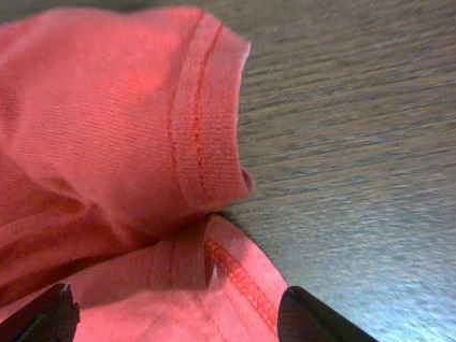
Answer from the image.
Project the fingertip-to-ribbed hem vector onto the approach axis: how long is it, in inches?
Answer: 1.1
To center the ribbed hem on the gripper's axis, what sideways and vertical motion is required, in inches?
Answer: right 0.2, up 1.3
